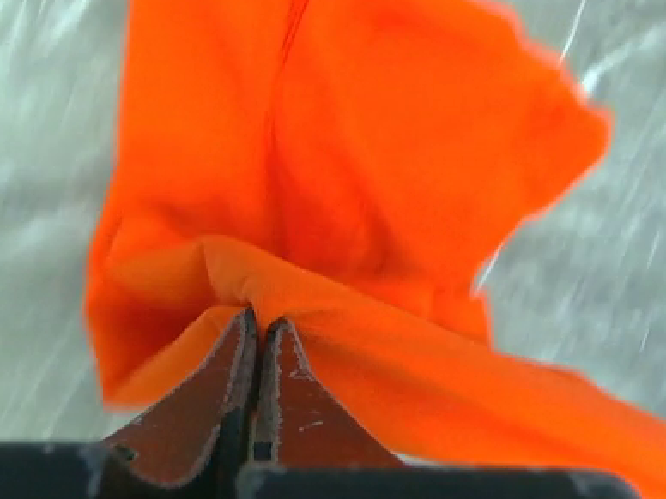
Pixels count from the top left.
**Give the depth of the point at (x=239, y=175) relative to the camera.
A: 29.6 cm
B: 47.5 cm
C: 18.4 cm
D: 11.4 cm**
A

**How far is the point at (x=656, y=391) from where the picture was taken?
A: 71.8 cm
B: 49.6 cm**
B

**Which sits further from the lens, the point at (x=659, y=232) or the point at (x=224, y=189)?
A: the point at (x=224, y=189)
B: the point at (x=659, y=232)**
B

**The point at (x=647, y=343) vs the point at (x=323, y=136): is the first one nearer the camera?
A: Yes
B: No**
B

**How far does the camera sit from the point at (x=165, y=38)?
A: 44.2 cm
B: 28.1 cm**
B

